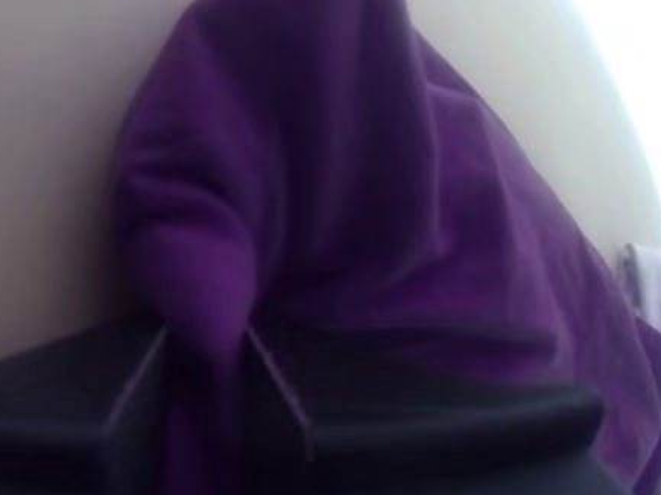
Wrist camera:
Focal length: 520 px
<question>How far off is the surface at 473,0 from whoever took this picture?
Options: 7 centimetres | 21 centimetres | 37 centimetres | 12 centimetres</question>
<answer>21 centimetres</answer>
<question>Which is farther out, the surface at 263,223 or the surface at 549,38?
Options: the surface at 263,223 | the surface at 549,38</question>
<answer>the surface at 549,38</answer>
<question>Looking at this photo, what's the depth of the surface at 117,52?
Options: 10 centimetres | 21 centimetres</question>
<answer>10 centimetres</answer>
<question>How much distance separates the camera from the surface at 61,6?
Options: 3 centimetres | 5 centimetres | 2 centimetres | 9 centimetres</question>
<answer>9 centimetres</answer>
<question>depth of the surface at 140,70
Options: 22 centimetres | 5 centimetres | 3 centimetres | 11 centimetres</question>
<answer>11 centimetres</answer>
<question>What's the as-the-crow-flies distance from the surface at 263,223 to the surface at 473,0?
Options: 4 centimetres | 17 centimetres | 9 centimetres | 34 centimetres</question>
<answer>17 centimetres</answer>
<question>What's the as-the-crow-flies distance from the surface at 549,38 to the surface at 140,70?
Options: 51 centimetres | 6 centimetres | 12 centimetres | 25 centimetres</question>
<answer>25 centimetres</answer>
